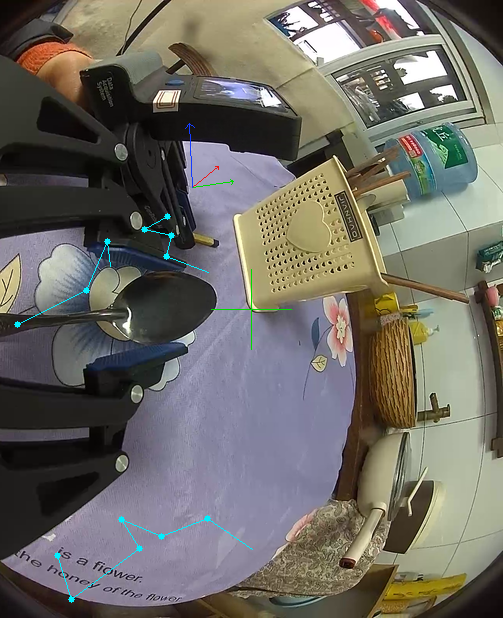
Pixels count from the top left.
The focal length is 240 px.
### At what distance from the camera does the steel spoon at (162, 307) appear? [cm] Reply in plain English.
Looking through the camera, the steel spoon at (162, 307) is about 11.8 cm away.

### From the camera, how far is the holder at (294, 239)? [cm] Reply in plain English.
The estimated depth of the holder at (294, 239) from the camera is 24.0 cm.

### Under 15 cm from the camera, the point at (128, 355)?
yep

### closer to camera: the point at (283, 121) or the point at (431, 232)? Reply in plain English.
In the depth comparison of the point at (283, 121) and the point at (431, 232), the closer one is the point at (283, 121).

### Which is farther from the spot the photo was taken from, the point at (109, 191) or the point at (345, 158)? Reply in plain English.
Of the point at (109, 191) and the point at (345, 158), the more remote from the camera is the point at (345, 158).

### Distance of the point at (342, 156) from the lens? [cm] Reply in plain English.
The distance between the lens and the point at (342, 156) is 71.5 cm.

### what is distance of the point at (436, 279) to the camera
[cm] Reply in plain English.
The point at (436, 279) appears at a camera distance of 77.2 cm.

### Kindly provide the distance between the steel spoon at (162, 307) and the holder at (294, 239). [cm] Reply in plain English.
distance from the steel spoon at (162, 307) to the holder at (294, 239) is roughly 17.1 cm

